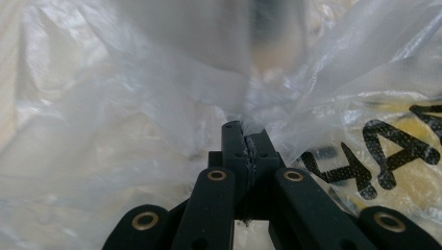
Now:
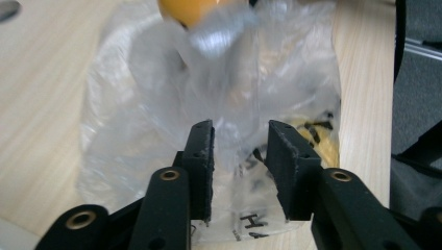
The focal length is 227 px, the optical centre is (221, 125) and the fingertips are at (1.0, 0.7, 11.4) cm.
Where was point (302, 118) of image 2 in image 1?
[408, 98]
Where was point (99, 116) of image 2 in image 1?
[44, 90]
